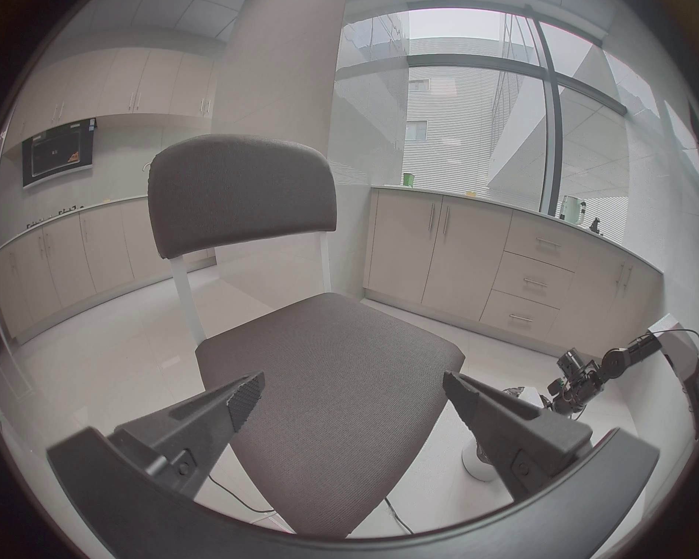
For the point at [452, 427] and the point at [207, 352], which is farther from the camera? the point at [452, 427]
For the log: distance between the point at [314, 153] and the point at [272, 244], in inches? 28.4 inches
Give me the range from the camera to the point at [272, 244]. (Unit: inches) 39.7 inches
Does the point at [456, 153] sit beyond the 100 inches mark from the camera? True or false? false
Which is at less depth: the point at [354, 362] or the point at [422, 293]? the point at [354, 362]
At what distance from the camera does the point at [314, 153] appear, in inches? 15.0 inches
